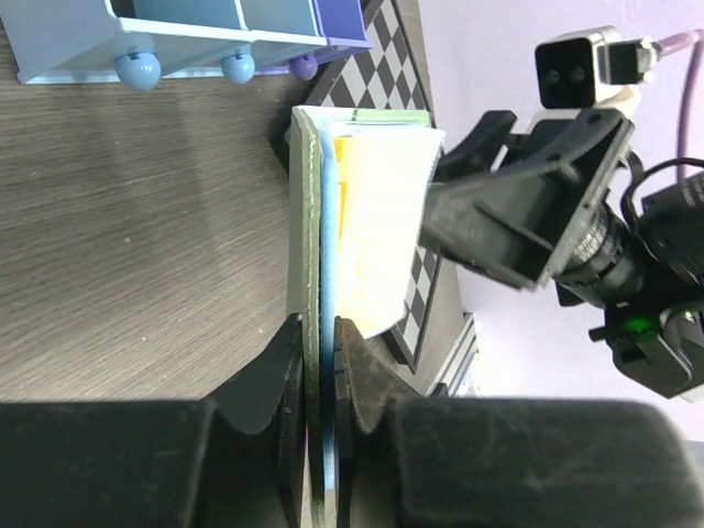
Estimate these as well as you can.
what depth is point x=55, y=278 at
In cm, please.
20.6 cm.

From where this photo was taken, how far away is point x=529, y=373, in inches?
The depth is 32.9 in.

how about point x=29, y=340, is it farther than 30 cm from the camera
No.

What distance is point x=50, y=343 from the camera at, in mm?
That's 202 mm.

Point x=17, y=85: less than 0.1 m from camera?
No.

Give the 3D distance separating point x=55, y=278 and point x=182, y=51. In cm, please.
I get 11.9 cm.

